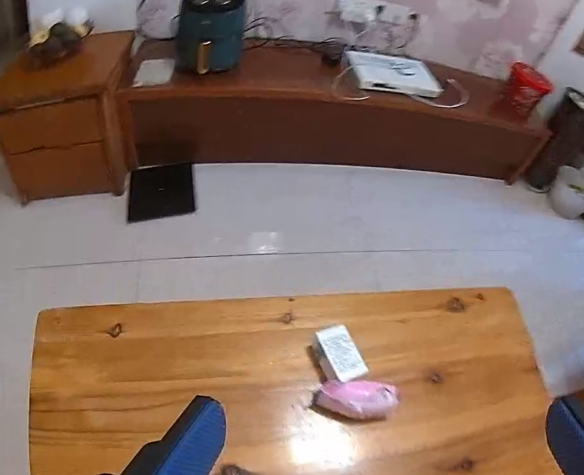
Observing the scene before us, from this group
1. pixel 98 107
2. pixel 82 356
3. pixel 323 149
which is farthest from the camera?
pixel 323 149

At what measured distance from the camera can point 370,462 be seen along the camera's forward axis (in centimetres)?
33.6

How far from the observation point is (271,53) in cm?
130.5

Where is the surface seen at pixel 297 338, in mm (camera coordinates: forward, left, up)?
(412, -4, -106)

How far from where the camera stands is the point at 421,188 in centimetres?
149.3

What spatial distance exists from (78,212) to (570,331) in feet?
6.020

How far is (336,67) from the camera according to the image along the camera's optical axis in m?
1.305

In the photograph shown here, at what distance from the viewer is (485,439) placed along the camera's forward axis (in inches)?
13.97

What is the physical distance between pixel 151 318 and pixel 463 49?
1570 millimetres

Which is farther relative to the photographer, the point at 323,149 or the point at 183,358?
the point at 323,149

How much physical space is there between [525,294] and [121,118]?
1525mm

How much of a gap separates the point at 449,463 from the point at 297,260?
904mm

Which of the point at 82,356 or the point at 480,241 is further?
the point at 480,241

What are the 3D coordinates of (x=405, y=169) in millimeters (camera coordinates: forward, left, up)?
(1529, -446, 280)

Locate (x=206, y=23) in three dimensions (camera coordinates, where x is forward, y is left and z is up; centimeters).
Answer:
(100.8, 27.7, 61.5)

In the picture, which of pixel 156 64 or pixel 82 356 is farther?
pixel 156 64

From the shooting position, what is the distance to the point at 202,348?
1.286 feet

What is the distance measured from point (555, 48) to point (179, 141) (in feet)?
5.081

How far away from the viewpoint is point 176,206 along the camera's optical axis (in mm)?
1270

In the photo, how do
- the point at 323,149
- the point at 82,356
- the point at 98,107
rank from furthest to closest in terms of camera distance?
the point at 323,149, the point at 98,107, the point at 82,356

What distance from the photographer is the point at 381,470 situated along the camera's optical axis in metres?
0.331

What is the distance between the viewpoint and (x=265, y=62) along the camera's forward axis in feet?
4.126

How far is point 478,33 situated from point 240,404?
1.609m
